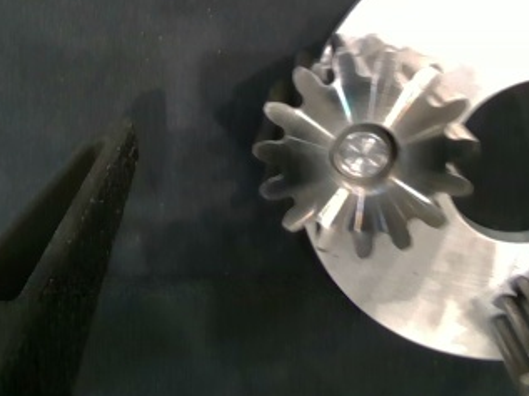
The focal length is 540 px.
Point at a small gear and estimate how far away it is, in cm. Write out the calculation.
Location: (372, 131)
Edges: (265, 108), (470, 184)
Size in the image = √((470 - 265)² + (184 - 108)²) = 219 px
Physical size ≈ 4.9 cm
Distance from the camera = focal length · physical size / size in the image = 540 · 4.9 / 219 = 12.1 cm
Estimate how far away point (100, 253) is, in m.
0.105
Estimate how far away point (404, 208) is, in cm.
12.6
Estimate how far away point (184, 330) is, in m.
0.188
